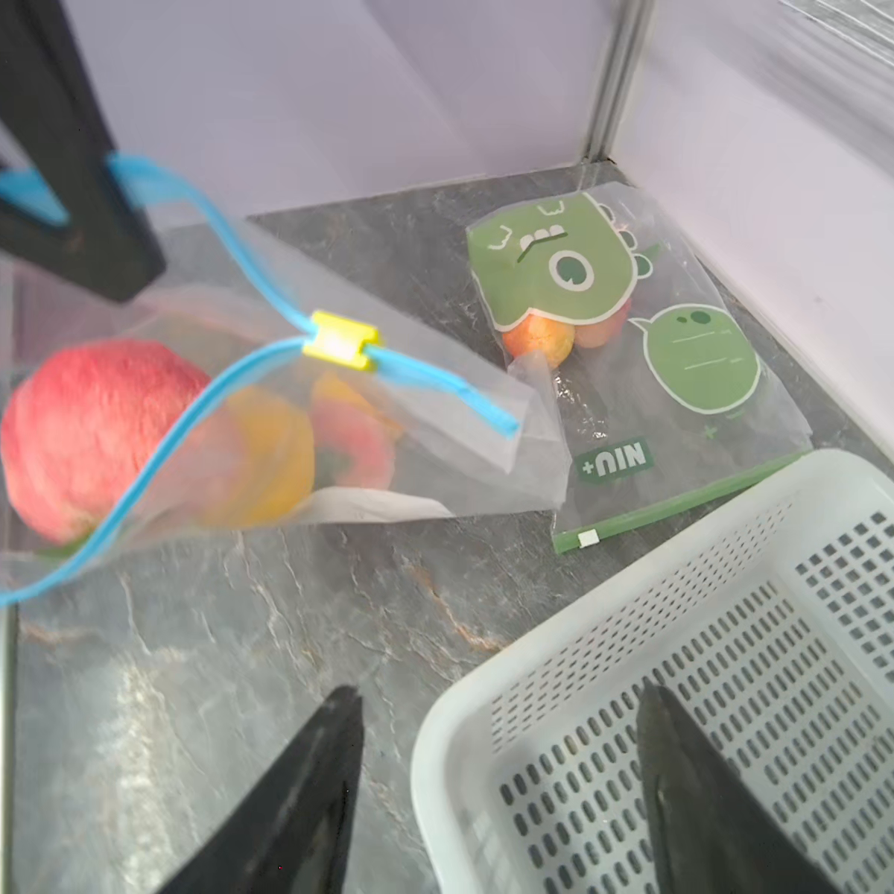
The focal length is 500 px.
How far ahead, along the approach direction, is the peach near (86,432) from the gripper fingers, in millimeters? No need to be exact. Just the number. 63
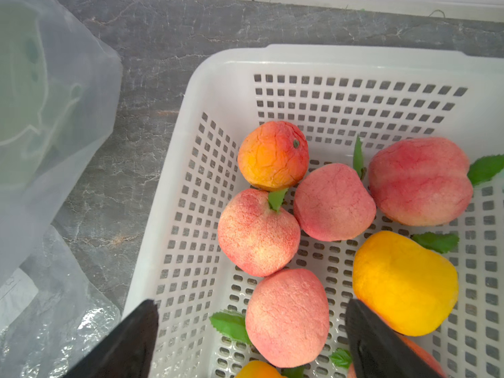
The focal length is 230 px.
How far ahead, along the approach direction, is the white basket near (309,58) from the gripper fingers, in millimeters? No need to be exact. Just the number. 141
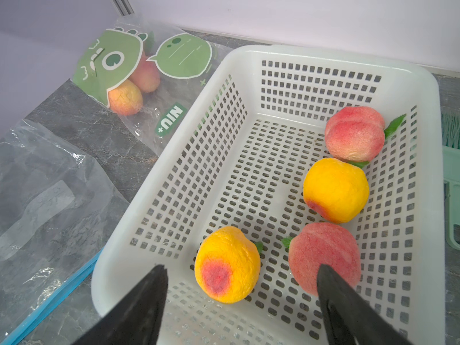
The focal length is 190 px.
How far ahead, along the approach direction, is the pink peach near (324,257) from the gripper fingers, in millimeters? No need to be exact. Just the number. 65
